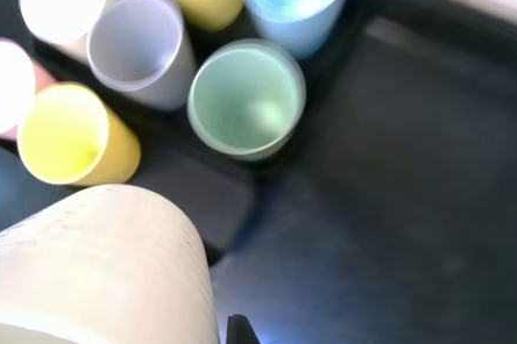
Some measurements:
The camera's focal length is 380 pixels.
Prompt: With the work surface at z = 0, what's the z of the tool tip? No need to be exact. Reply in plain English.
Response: The fingertips are 23 cm off the work surface.

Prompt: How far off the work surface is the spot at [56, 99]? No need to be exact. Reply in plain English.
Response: Measured up from the work surface, the spot at [56, 99] is at 8 cm.

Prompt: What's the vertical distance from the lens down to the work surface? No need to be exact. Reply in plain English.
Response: The camera is 33 cm above the work surface.

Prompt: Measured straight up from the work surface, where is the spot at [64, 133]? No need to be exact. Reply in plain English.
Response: Measured up from the work surface, the spot at [64, 133] is at 6 cm.

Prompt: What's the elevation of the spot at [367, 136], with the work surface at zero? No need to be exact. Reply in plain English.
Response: The spot at [367, 136] is 0 cm above the work surface.

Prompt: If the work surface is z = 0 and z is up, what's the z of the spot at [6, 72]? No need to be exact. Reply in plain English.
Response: Relative to the work surface, the height of the spot at [6, 72] is 8 cm.

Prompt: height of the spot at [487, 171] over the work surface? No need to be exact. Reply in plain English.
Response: Measured up from the work surface, the spot at [487, 171] is at 0 cm.

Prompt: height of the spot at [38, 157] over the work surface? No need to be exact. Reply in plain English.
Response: The spot at [38, 157] is 8 cm above the work surface.

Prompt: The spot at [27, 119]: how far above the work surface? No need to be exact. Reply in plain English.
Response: Relative to the work surface, the height of the spot at [27, 119] is 9 cm.

